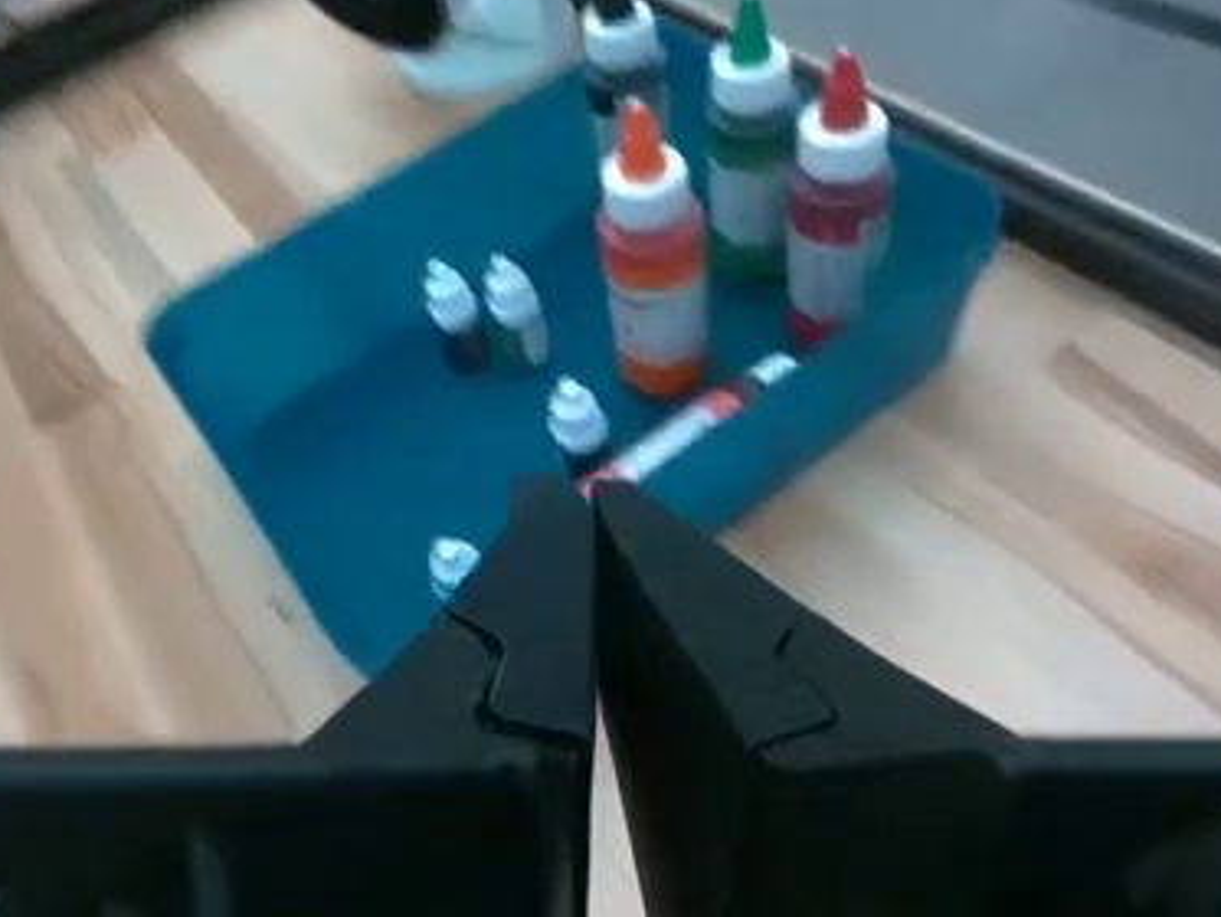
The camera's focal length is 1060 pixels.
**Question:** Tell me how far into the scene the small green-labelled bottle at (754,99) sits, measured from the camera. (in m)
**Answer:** 0.372 m.

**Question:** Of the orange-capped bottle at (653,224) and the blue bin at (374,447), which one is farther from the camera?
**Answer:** The blue bin.

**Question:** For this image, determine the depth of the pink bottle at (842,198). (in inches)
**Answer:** 13.5 in.

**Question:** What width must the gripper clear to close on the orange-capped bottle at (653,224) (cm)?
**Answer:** 3.4 cm.

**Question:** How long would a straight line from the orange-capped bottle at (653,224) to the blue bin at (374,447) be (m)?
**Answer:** 0.148 m.

